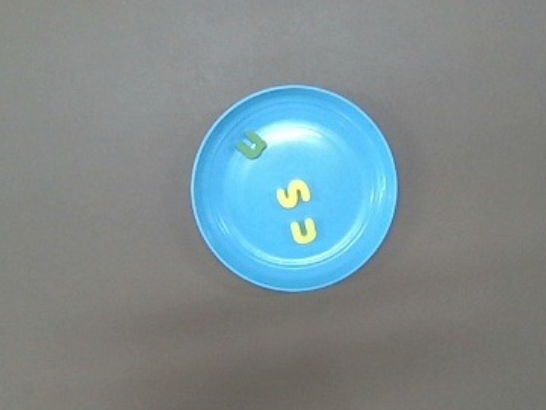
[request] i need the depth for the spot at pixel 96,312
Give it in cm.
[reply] ~59.7 cm
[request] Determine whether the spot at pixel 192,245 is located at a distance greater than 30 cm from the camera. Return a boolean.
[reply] true
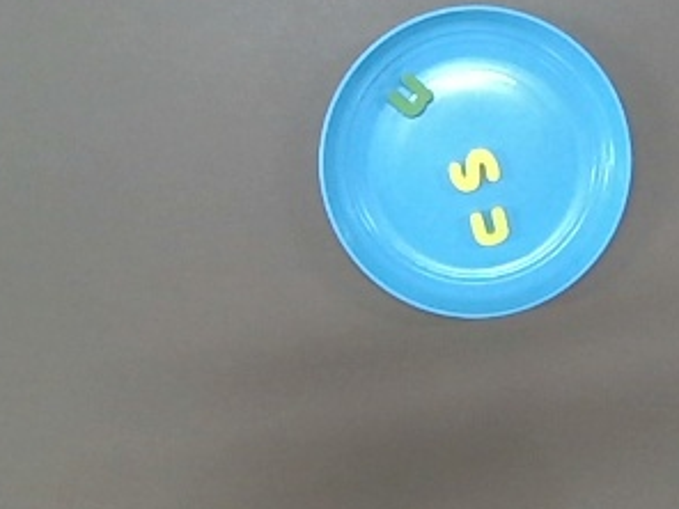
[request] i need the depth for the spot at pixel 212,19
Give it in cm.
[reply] ~58.3 cm
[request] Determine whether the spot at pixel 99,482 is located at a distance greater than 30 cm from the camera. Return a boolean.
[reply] true
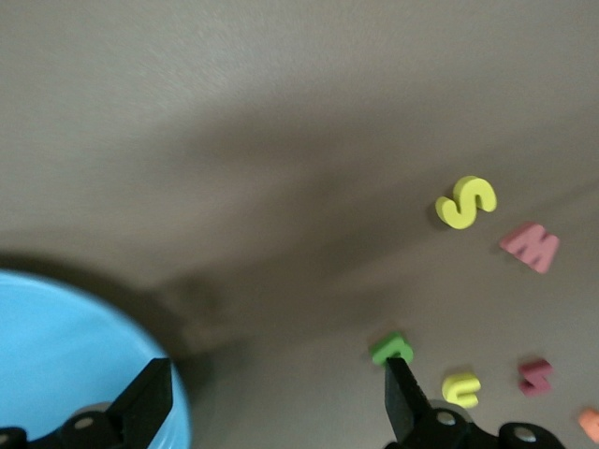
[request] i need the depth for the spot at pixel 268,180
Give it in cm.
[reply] ~19.1 cm
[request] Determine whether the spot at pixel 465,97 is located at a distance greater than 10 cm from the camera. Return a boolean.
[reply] true
